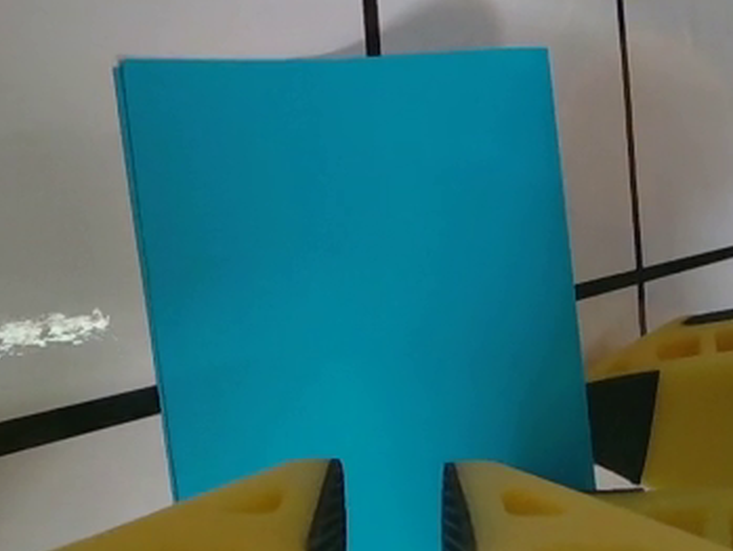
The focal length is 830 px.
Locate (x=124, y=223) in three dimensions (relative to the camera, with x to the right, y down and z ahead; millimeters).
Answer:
(-32, -7, 111)

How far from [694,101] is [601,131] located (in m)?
0.064

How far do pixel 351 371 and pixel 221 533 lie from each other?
6.6 cm

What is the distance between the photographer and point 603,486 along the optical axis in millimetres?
209

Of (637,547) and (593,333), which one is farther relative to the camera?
(593,333)

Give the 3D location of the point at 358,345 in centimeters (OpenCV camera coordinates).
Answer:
(-0.1, 1.1, 14.0)

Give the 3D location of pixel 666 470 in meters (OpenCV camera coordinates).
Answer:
(0.068, 0.044, 0.191)

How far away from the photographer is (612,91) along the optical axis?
21.2 centimetres

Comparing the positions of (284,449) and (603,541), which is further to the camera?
(284,449)

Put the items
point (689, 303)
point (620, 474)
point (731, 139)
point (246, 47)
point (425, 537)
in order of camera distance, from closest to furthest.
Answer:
point (246, 47), point (425, 537), point (620, 474), point (689, 303), point (731, 139)

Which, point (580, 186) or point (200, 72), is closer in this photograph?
point (200, 72)

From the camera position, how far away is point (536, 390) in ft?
0.553

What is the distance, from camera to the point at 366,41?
0.473 feet

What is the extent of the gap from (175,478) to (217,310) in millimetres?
24

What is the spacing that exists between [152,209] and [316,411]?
43 mm

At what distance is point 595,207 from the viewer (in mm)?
205

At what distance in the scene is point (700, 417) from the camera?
18.4 cm

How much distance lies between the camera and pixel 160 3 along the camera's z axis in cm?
11.4

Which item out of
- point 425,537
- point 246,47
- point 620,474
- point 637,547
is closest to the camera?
point 637,547

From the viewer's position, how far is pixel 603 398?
0.623 ft

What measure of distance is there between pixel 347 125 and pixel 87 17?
1.81 inches

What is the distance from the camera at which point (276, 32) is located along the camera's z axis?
12.9 cm

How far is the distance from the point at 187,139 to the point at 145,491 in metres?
0.048
